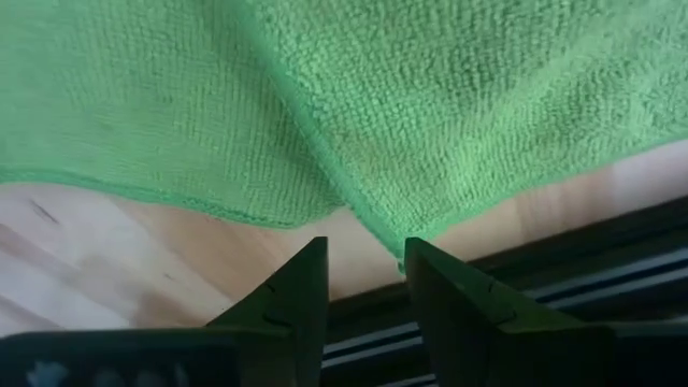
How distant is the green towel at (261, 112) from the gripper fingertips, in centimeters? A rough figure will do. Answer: 5 cm
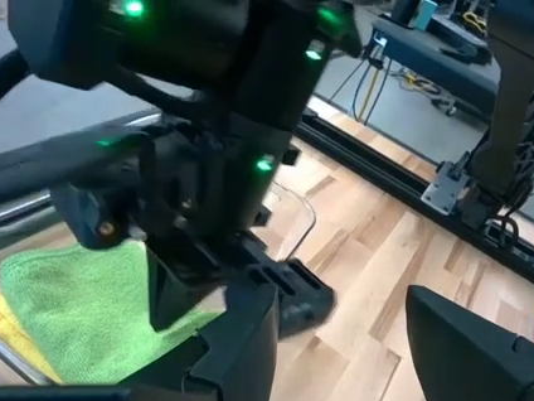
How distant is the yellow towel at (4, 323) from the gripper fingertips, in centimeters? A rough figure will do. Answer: 29 cm
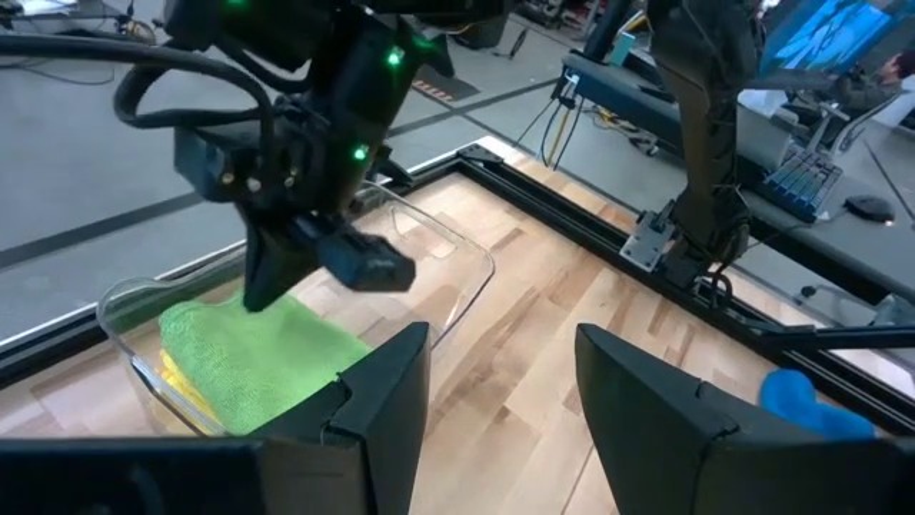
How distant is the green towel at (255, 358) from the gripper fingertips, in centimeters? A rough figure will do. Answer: 29 cm
